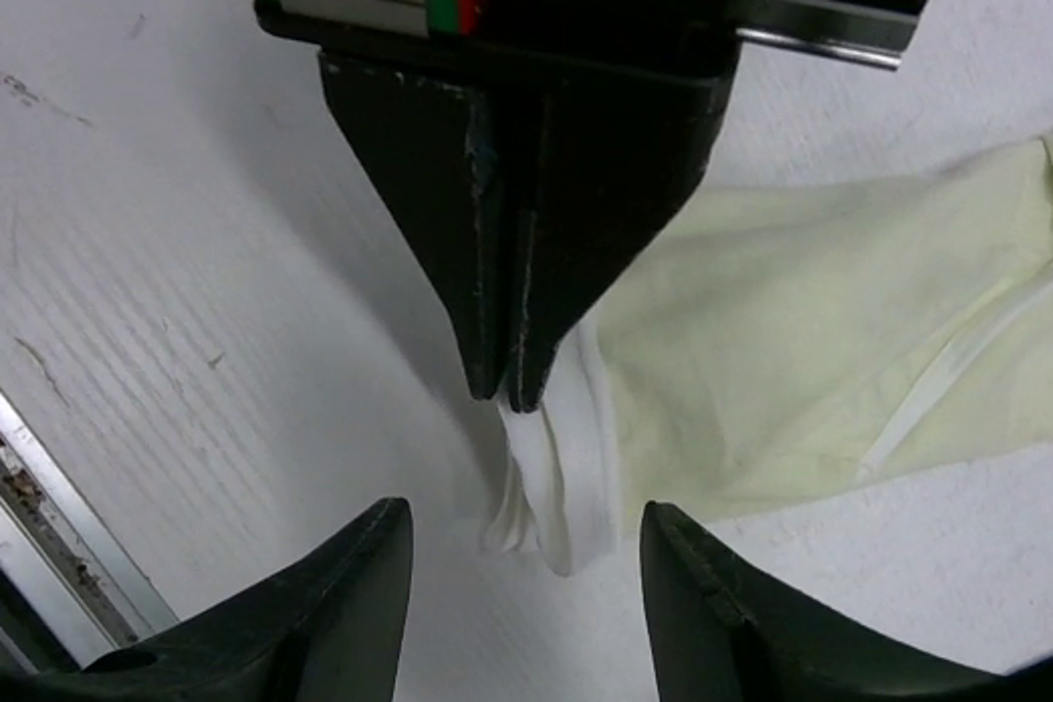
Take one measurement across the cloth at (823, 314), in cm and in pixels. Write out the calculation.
True size ≈ 8.0 cm
Endpoints: (791, 190), (868, 481)
Size in the image = sqrt((868 - 791)^2 + (481 - 190)^2) = 301 px
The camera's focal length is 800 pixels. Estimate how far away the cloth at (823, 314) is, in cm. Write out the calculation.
Distance = focal length * true size / size in the image = 800 * 8.0 / 301 = 21.3 cm
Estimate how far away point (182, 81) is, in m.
0.173
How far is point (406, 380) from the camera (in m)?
0.195
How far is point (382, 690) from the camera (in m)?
0.124
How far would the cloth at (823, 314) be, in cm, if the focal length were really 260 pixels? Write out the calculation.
Distance = focal length * true size / size in the image = 260 * 8.0 / 301 = 6.9 cm
